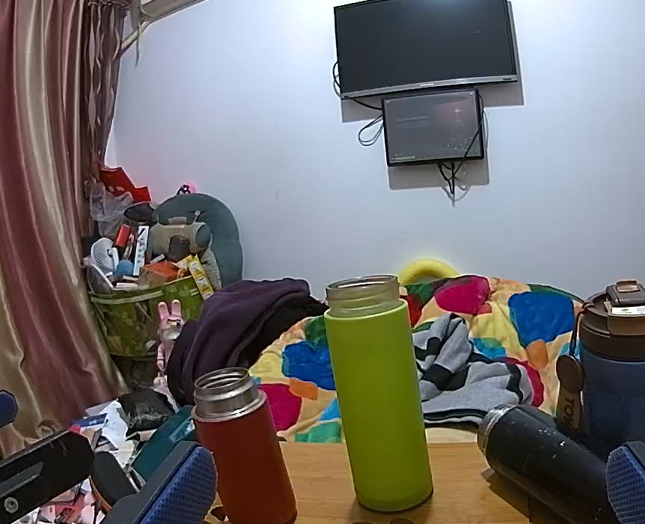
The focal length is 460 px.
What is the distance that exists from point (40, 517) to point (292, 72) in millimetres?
1939

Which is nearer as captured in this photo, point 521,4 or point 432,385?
point 432,385

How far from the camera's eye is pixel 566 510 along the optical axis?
239 mm

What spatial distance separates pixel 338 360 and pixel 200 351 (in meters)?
0.766

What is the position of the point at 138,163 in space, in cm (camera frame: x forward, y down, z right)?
(238.4, -55.5, -102.4)

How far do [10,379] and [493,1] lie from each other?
8.148 ft

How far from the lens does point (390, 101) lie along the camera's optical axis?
1.837 meters

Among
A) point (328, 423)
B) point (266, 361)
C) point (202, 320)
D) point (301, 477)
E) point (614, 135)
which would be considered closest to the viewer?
point (301, 477)

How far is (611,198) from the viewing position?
1.636m

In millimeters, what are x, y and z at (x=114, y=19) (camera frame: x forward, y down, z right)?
(2202, -1394, -1242)

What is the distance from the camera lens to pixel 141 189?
90.54 inches

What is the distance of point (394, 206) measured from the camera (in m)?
1.972

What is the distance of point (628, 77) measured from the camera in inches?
59.79

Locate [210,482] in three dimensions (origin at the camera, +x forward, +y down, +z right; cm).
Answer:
(10.5, 5.4, -3.0)

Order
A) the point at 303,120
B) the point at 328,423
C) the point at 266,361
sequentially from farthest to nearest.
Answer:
the point at 303,120, the point at 266,361, the point at 328,423

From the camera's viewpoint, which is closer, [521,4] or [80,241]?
[521,4]

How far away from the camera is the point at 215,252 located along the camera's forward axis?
2.092 meters

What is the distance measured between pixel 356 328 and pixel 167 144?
226.9 centimetres

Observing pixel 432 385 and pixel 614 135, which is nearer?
pixel 432 385

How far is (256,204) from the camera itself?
2.187m

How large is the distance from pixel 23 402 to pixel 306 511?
177.5cm

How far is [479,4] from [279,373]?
1.647 metres

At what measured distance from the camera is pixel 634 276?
164.3 centimetres
